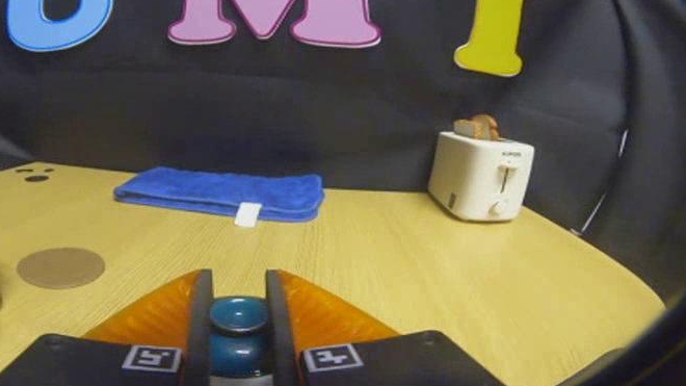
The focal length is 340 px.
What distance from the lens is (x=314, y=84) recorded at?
22.57 inches

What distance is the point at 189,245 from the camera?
384 mm

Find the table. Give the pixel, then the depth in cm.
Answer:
(463, 290), 35.3 cm

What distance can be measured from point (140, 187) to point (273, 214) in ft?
0.819

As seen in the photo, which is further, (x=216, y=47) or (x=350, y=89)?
(x=350, y=89)

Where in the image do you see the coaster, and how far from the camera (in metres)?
[60, 267], 0.247 metres

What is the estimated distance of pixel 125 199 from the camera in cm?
47.7

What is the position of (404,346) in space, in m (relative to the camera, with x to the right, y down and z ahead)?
(0.020, 0.048, 0.083)

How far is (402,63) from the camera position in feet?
1.872

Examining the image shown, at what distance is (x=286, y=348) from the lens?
8.6cm

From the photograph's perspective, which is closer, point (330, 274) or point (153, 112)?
point (330, 274)

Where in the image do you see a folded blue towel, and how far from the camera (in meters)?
[222,194], 0.547 meters

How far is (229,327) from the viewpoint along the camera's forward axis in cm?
10.0

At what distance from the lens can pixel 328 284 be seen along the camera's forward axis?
1.135 feet

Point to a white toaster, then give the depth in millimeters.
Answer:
(480,176), 532 millimeters

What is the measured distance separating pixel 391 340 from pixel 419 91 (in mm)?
597

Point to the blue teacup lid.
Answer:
[240,352]

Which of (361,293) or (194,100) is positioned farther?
(194,100)

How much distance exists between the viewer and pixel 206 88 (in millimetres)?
540

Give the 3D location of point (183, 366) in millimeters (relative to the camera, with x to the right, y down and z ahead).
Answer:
(-35, 52, 67)

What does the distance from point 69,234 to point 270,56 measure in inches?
18.38

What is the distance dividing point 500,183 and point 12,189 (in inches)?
35.42
